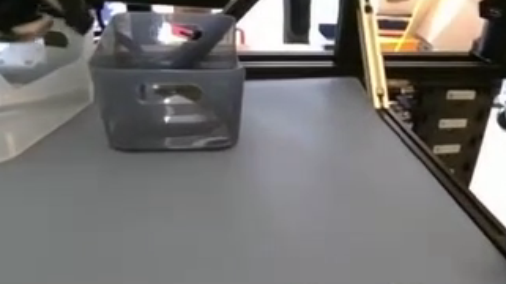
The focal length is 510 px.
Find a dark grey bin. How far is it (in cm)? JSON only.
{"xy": [147, 49], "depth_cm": 59.2}
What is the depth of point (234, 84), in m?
0.471
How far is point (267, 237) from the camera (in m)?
0.385
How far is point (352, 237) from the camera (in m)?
0.393
